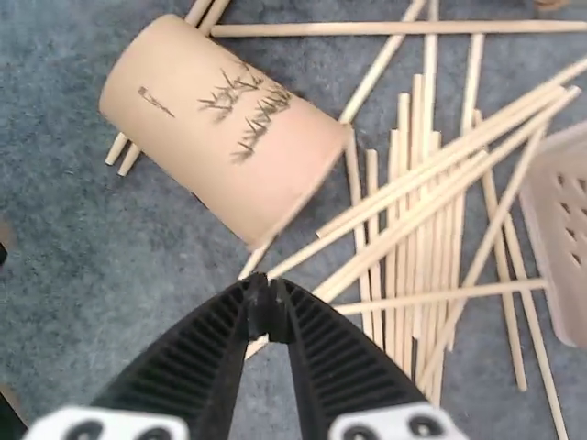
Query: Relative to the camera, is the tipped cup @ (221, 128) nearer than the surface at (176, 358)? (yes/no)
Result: no
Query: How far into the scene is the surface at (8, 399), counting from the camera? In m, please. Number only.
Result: 0.245
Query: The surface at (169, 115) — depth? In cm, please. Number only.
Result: 15.9
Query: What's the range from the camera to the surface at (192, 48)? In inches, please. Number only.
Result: 6.3
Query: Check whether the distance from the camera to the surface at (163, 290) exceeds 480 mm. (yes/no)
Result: no
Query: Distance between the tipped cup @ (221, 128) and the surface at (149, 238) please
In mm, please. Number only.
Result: 100
